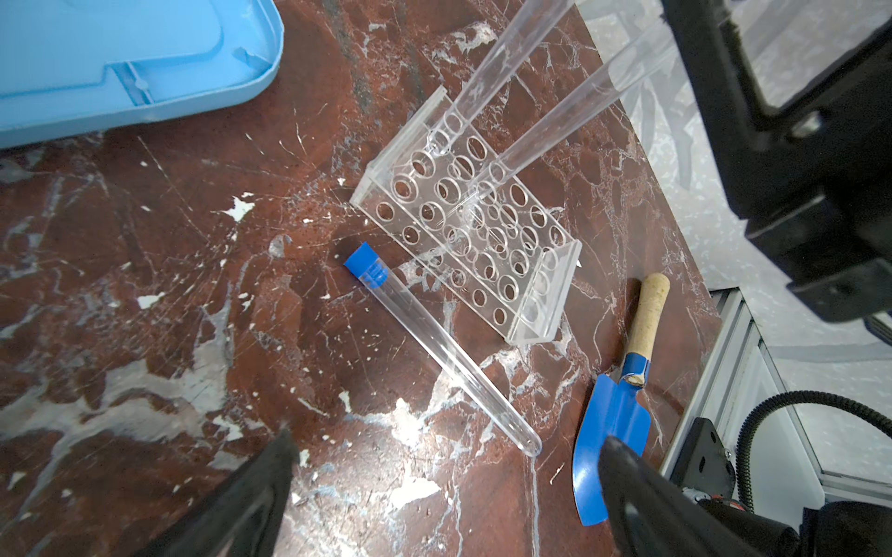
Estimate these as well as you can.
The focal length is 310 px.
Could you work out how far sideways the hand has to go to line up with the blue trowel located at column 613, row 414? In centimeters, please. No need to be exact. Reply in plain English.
Measured left/right from the fingertips, the blue trowel located at column 613, row 414 sits 13 centimeters to the right.
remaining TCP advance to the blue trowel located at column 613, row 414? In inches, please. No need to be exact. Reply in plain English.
Counting only the direction the gripper points, the blue trowel located at column 613, row 414 is ahead of the jaw tips by 4 inches.
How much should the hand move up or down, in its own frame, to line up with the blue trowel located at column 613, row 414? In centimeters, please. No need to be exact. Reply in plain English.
The gripper's vertical error to the blue trowel located at column 613, row 414, expressed in its own frame, is 11 centimeters down.
